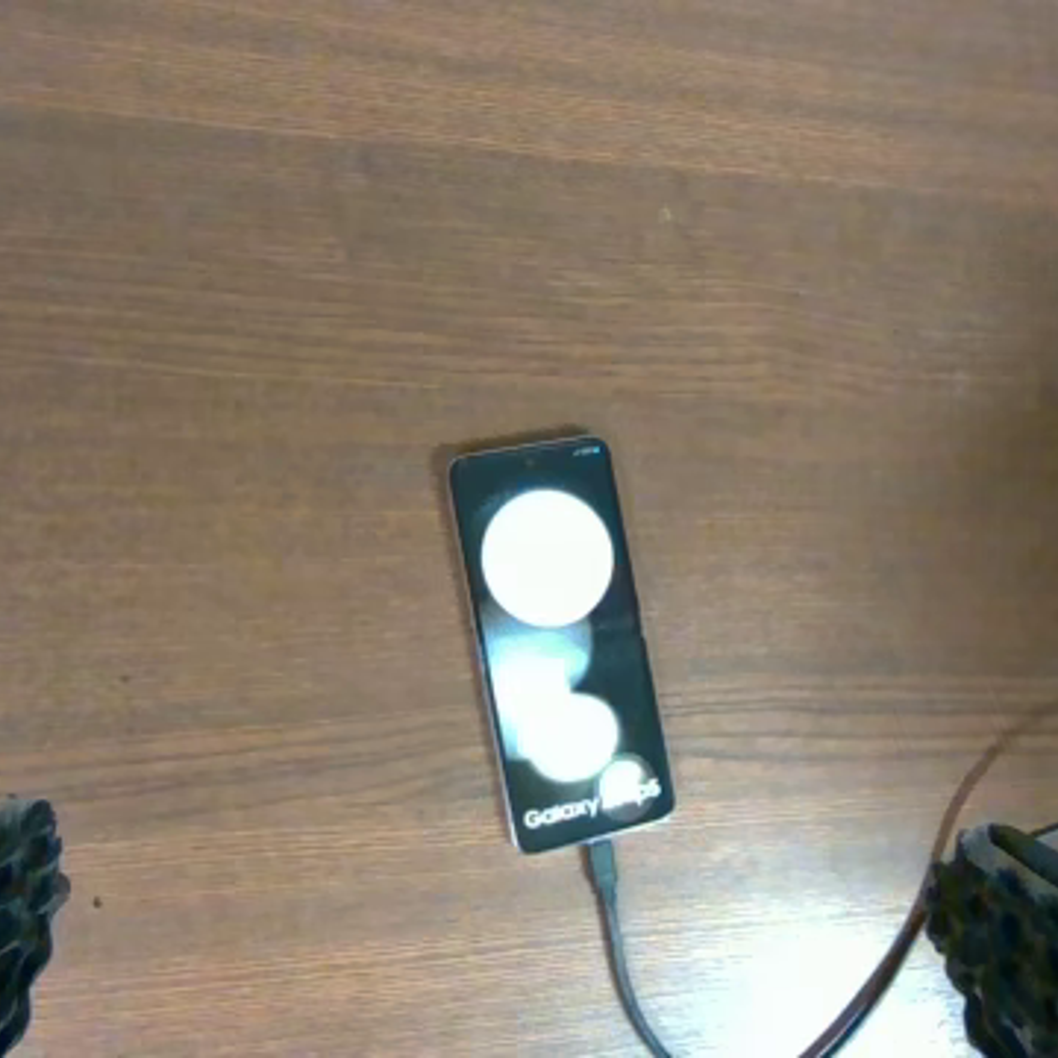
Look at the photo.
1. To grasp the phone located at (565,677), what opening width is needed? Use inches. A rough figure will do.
It measures about 3 inches.
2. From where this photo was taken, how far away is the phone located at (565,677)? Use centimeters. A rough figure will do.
Somewhere near 40 centimeters.
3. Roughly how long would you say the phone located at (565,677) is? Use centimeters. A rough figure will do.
That's around 16 centimeters.
